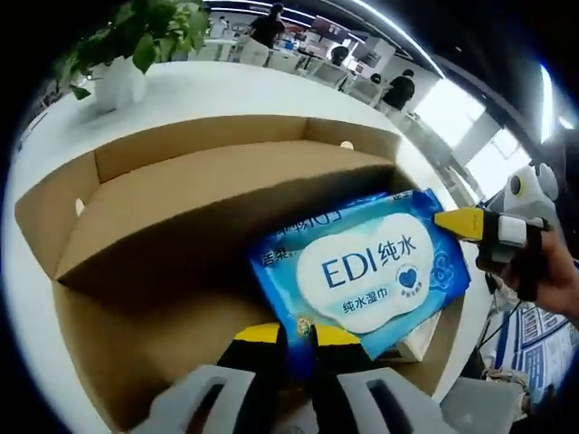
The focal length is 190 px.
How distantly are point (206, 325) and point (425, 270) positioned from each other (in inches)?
6.46

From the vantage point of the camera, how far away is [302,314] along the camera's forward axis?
0.103 meters

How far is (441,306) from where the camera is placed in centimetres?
10.6

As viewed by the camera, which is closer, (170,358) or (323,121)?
(170,358)

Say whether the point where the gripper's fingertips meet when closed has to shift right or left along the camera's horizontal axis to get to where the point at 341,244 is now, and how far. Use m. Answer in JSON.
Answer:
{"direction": "right", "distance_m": 0.030}

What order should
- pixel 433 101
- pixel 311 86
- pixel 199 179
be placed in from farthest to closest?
pixel 433 101 → pixel 311 86 → pixel 199 179

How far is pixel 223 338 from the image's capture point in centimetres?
11.7

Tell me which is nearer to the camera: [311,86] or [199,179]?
[199,179]

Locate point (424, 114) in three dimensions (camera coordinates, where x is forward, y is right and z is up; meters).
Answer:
(3.153, 3.062, 2.950)

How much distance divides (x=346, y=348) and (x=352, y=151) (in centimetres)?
20.9

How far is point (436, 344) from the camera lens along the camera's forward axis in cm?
10.2

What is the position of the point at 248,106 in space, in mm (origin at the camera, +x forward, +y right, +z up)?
(315, -102, 266)

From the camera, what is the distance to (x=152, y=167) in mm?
134

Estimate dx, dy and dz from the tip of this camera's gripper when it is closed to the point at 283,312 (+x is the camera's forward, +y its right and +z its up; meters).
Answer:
(-0.021, -0.006, 0.007)

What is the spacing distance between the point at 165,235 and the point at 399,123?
446.1 cm

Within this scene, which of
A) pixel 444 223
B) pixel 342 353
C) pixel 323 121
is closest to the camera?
pixel 342 353

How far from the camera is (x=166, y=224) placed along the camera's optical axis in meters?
0.065

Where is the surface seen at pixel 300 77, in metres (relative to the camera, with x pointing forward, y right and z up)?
(0.670, 0.011, 0.750)

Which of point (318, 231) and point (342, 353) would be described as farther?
point (318, 231)

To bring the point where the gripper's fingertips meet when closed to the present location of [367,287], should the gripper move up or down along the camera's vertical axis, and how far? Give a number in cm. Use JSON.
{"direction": "up", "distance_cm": 1.8}

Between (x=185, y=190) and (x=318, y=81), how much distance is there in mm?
2538

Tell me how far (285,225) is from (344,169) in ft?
0.194

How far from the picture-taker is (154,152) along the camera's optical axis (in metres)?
0.143

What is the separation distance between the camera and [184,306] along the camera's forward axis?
4.56 inches

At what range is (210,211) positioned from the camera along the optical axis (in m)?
0.078

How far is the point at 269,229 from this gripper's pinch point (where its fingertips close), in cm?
5.7

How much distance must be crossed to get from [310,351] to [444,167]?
306.1cm
